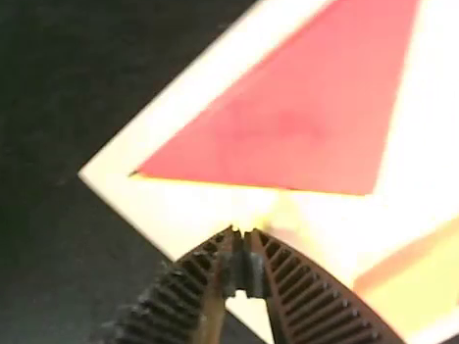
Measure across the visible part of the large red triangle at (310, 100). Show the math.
Real size: about 4.6 cm
Endpoints: (270, 53), (376, 178)
Size in the image = sqrt((376 - 270)^2 + (178 - 53)^2) = 164 px
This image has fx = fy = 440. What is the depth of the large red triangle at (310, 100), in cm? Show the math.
Distance = focal length * real size / size in the image = 440 * 4.6 / 164 = 12.3 cm
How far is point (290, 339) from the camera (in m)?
0.089
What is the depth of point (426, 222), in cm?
13.8
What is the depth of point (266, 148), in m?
0.124
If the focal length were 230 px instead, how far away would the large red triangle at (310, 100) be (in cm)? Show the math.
Distance = focal length * real size / size in the image = 230 * 4.6 / 164 = 6.5 cm
